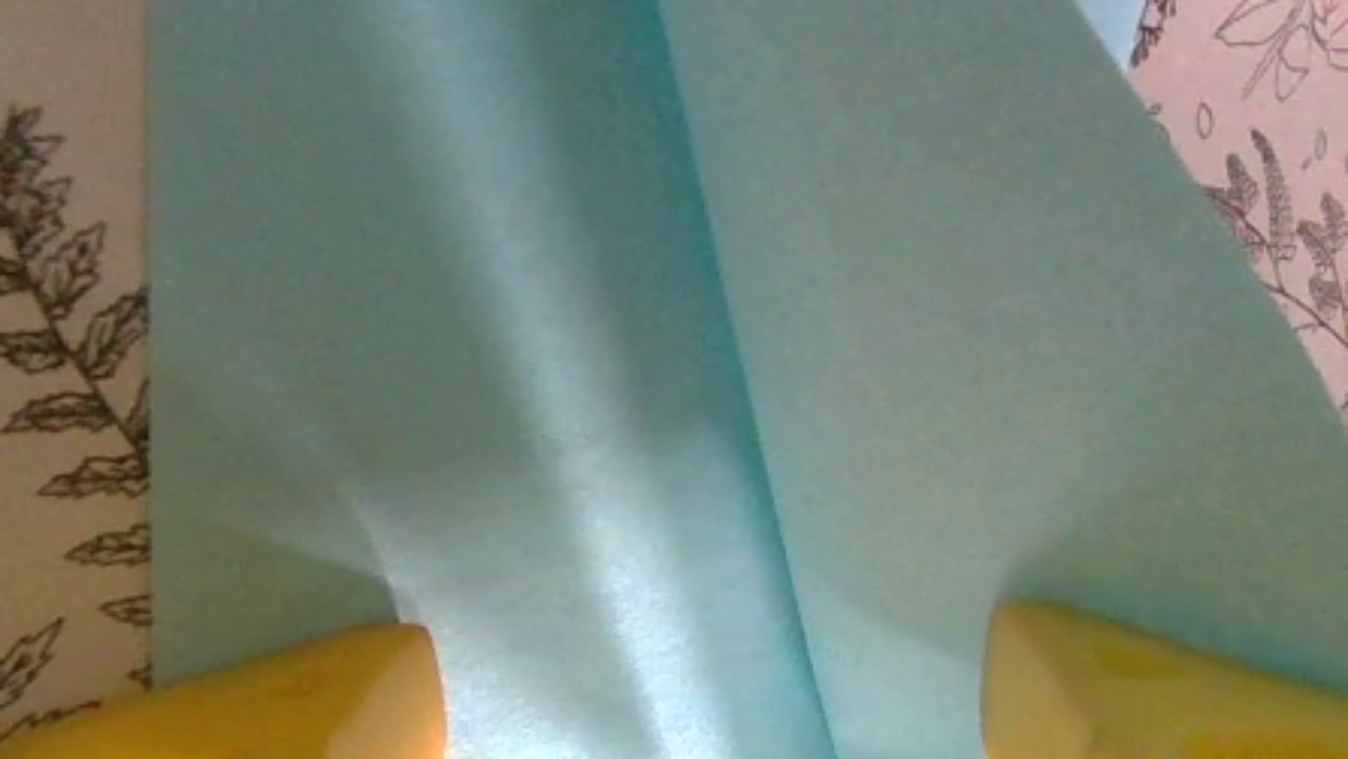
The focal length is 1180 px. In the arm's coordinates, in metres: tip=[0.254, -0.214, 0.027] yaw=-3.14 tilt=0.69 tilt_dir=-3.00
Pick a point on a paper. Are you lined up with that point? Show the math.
Paper: at (705, 116)
Going straight down, the gripper lands at: (622, 599)
Gap right in the image ≈ 0.006 m
Gap up in the image ≈ 0.043 m
Image right, in the arm's axes = (cos(yaw), sin(yaw)) = (cos(-3.14), sin(-3.14)) = (-1.000, -0.002)
Image up, in the arm's axes = (-sin(yaw), cos(yaw)) = (0.002, -1.000)
Move = gap right × image right + gap up × image up = 0.006 × (-1.000, -0.002) + 0.043 × (0.002, -1.000) = (-0.006, -0.043) m
Goal = tip + move = (0.254, -0.214) + (-0.006, -0.043) = (0.248, -0.257) m
Length of the move = √((-0.006)² + (-0.043)²) = 0.043 m
Lined up (within 0.02 m)? 0.043 ≥ 0.02, so no
